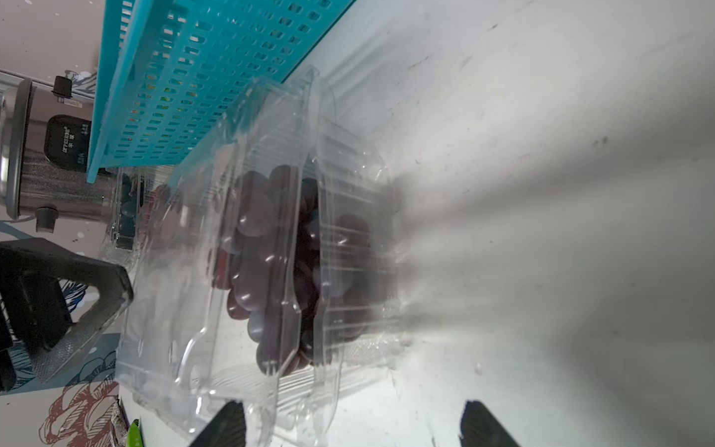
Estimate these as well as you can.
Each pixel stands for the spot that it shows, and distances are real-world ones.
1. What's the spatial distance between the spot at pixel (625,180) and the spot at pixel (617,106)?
2.2cm
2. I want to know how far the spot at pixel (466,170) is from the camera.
14.0cm
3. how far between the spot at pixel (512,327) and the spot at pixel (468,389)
3.0cm
